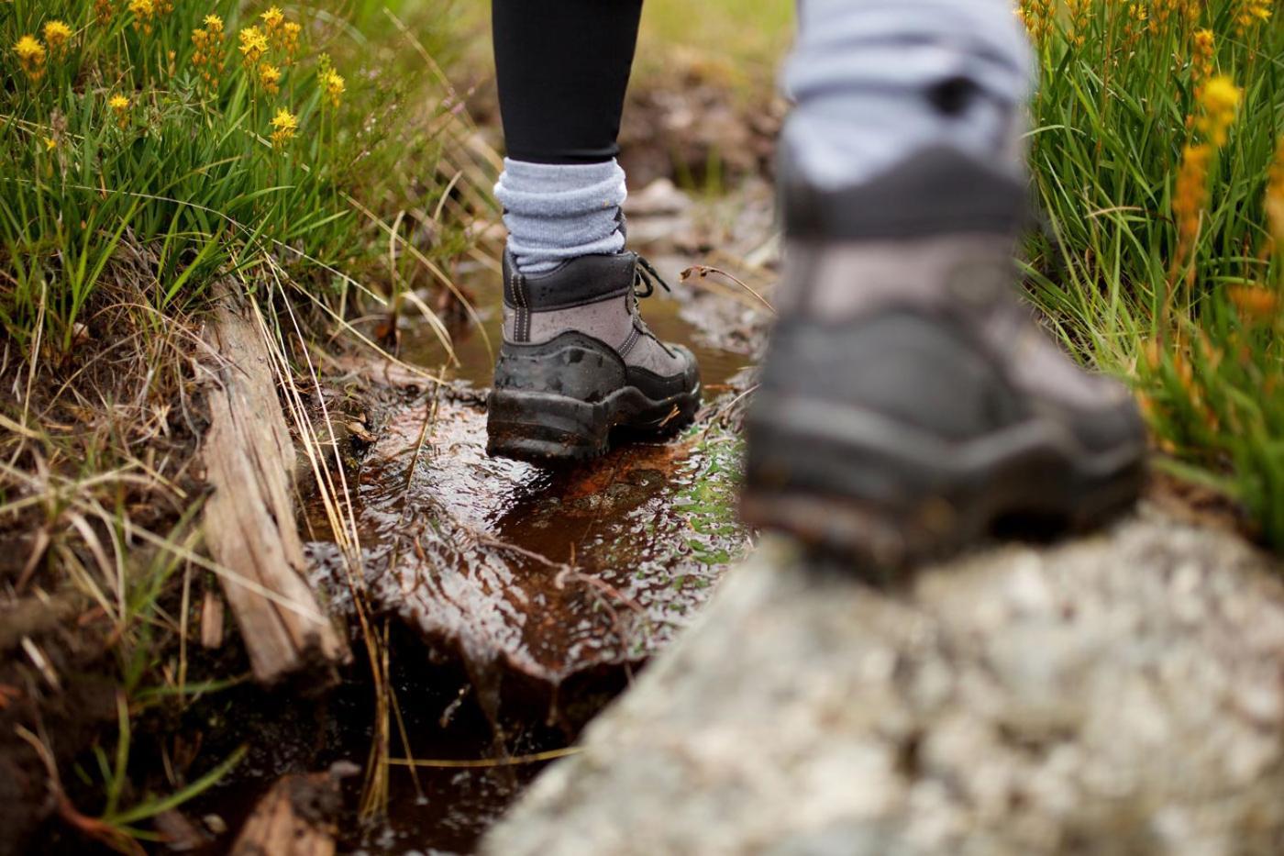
how about the grey sock seen at (x=561, y=211), is it farther than 0.5 meters from the camera
a) No
b) Yes

b) Yes

What's the depth to the surface at (x=806, y=195)?
a) 0.841 meters
b) 1.525 meters

a) 0.841 meters

What's the camera's distance to the surface at (x=463, y=650)?
a) 1.064 meters
b) 3.974 meters
c) 2.056 meters

a) 1.064 meters

